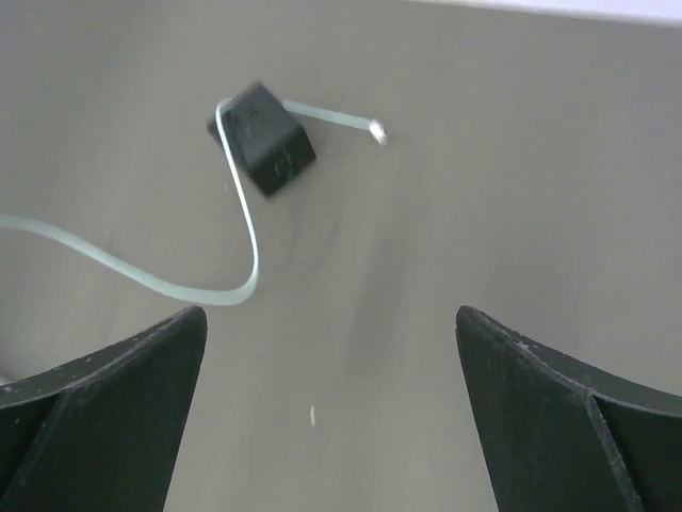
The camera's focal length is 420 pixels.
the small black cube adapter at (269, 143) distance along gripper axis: 0.195 m
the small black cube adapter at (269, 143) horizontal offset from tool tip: left by 0.051 m
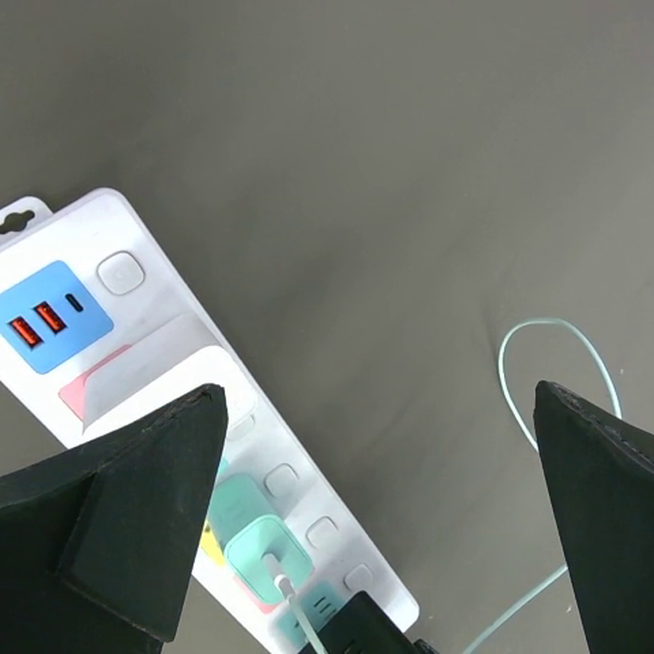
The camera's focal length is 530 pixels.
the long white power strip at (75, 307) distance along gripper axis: 0.057 m
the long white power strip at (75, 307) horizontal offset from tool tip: left by 0.119 m
